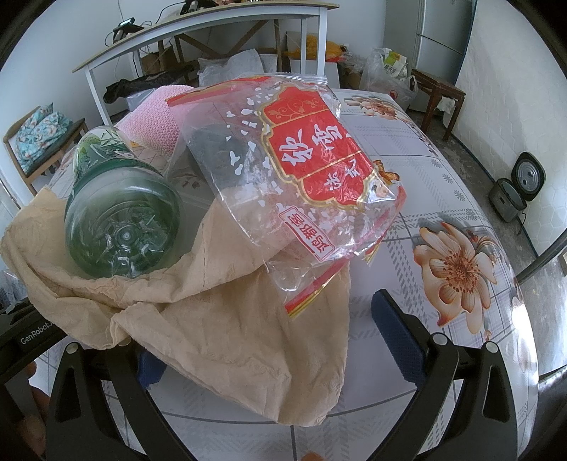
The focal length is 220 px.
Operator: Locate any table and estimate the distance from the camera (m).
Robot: (437, 183), 0.181 m
